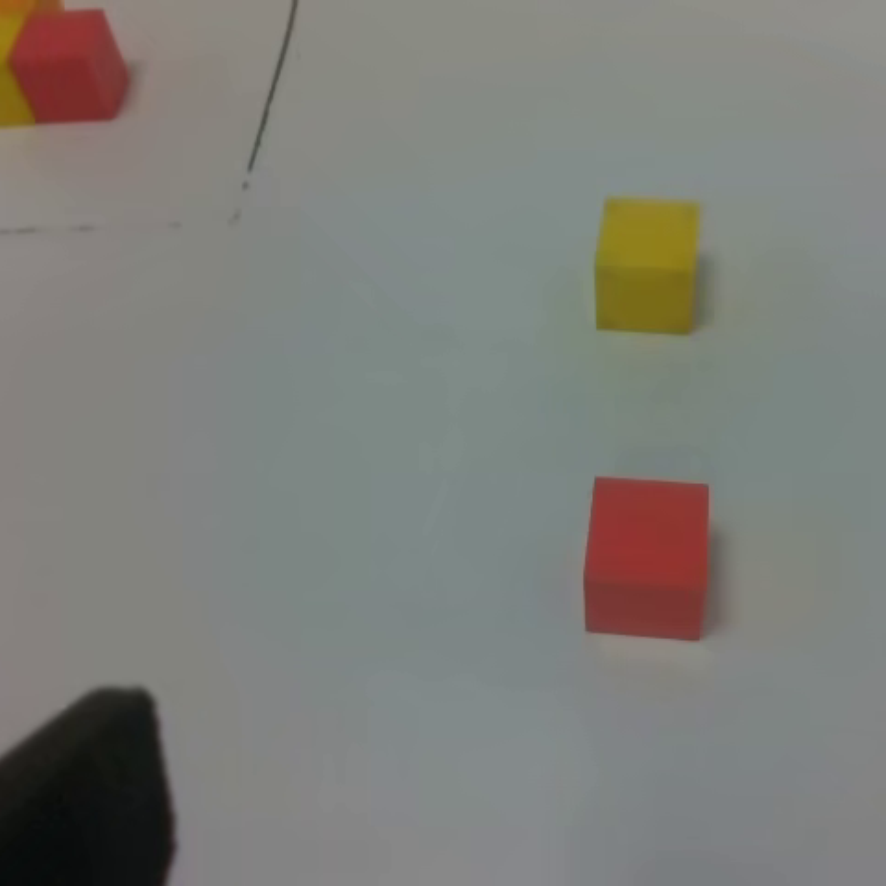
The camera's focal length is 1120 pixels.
Find: distance between gripper tips and the red cube seen at column 645, row 576. Measure in centimetres.
25.1 cm
Find: distance between gripper tips and the yellow cube seen at column 645, row 259. Measure in centimetres.
35.3 cm
